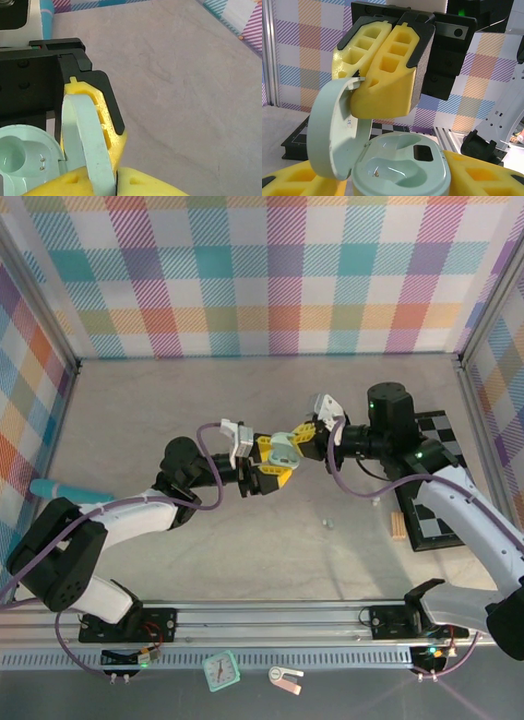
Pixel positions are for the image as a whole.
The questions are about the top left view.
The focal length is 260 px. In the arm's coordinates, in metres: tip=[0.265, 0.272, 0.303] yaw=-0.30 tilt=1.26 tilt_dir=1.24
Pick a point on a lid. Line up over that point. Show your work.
Lid: at (84, 136)
Spot straight below the gripper: (105, 182)
Error right in the picture ~ -0.008 m
Error up in the picture ~ 0.006 m
Picture right, in the arm's axes = (cos(yaw), sin(yaw)) = (cos(-0.30), sin(-0.30)) = (0.955, -0.296)
Picture up, in the arm's axes = (-sin(yaw), cos(yaw)) = (0.296, 0.955)
Move = error right * picture right + error up * picture up = -0.008 * (0.955, -0.296) + 0.006 * (0.296, 0.955) = (-0.006, 0.008) m
Target = tip + move = (0.265, 0.272) + (-0.006, 0.008) = (0.259, 0.280) m
Distance to move = sqrt((-0.006)**2 + 0.008**2) = 0.010 m
Already lined up (within 0.02 m)? 0.010 < 0.02, so yes
